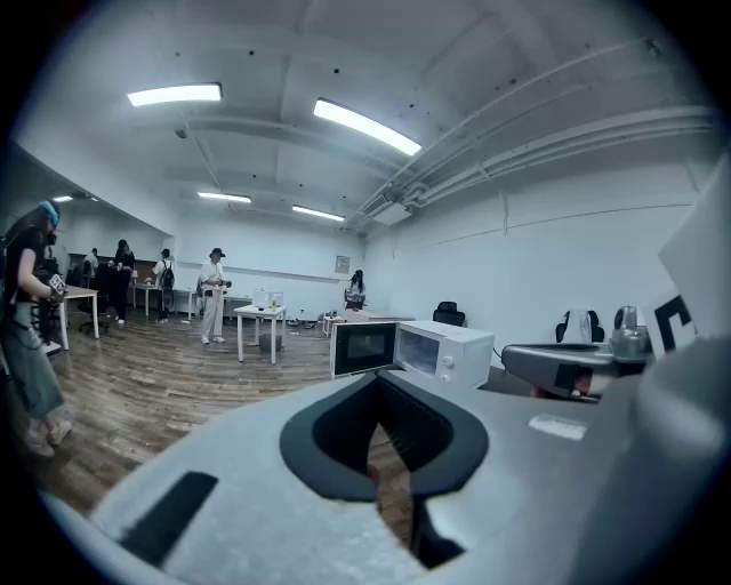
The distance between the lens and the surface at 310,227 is 477 cm.
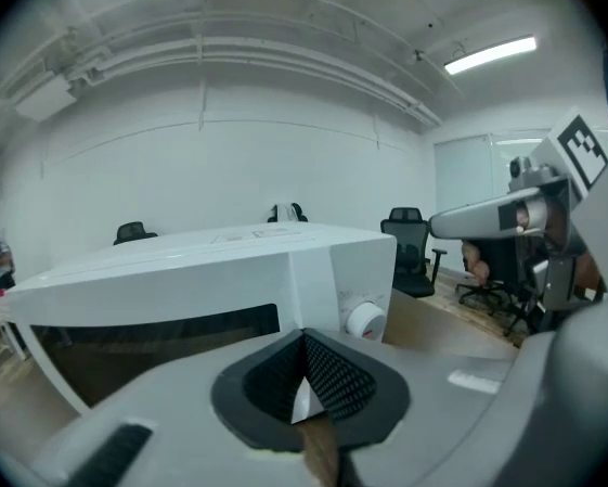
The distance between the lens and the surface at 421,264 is 150 cm.
